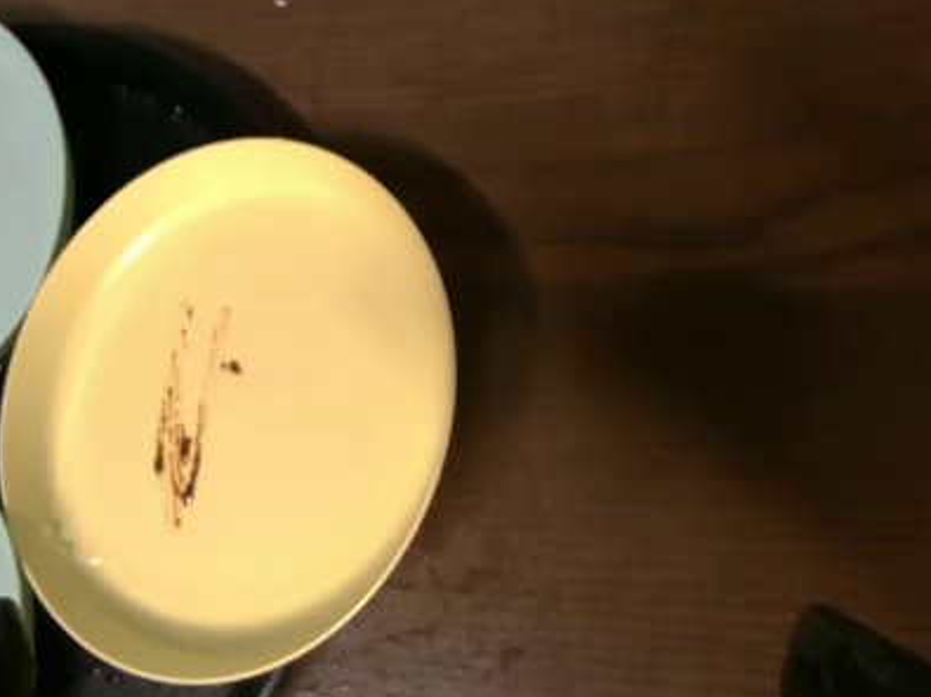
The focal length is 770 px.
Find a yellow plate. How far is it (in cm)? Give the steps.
Pixel: (229, 399)
Edges: (103, 658), (350, 166)
Size in the image = sqrt((350 - 103)^2 + (658 - 166)^2) = 551 px
Real size ≈ 18.3 cm
Depth = focal length * real size / size in the image = 770 * 18.3 / 551 = 25.6 cm
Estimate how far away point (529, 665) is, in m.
0.252
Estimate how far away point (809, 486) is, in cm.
24.5
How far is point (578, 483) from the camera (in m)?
0.261
